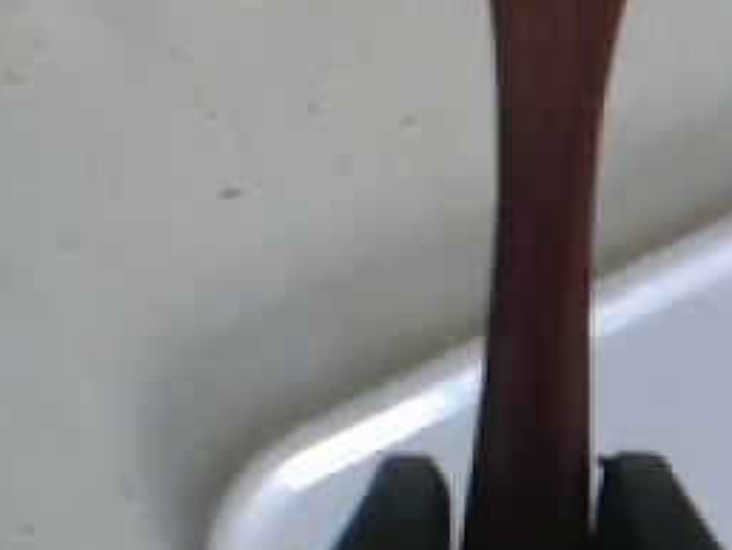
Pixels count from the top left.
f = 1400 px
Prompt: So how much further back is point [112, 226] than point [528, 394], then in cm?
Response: 21.3 cm.

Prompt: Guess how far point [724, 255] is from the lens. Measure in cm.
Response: 36.2 cm.

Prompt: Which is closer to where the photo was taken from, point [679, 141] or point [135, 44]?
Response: Point [135, 44].

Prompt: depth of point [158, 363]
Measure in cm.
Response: 32.6 cm.

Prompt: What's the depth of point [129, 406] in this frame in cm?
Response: 32.6 cm.

